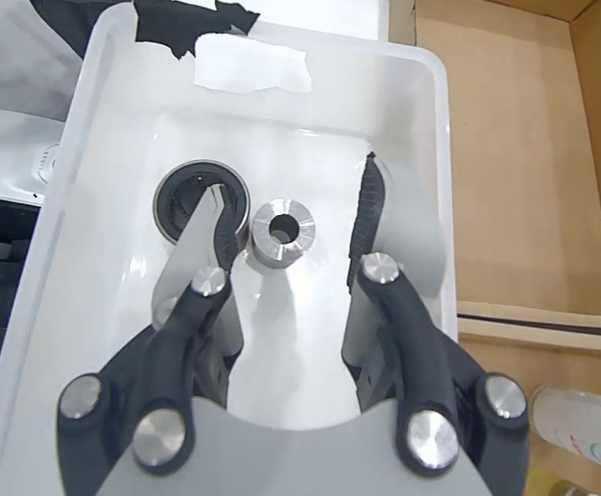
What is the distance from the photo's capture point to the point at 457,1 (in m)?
0.32

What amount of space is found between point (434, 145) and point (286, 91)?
0.364ft

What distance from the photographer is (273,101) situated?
25.8 cm

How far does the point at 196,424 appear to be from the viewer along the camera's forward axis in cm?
6.6

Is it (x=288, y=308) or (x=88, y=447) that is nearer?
(x=88, y=447)

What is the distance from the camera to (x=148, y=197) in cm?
26.7

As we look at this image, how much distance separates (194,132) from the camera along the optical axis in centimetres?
27.8

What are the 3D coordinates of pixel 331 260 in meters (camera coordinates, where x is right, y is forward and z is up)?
(0.022, 0.276, -0.009)

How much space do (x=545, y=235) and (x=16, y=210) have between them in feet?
2.00

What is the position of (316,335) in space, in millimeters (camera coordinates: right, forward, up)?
(10, 267, -61)

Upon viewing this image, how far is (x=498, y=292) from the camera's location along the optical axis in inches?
11.19

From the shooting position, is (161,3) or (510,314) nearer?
(161,3)

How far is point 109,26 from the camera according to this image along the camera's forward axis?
179 millimetres

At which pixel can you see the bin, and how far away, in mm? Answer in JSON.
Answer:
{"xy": [370, 67], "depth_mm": 211}

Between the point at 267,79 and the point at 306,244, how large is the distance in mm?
114

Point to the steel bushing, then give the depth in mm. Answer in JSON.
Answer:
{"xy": [284, 234], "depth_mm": 242}

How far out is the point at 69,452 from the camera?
0.07m

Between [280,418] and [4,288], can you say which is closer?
[280,418]

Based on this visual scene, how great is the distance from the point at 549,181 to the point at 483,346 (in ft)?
0.52
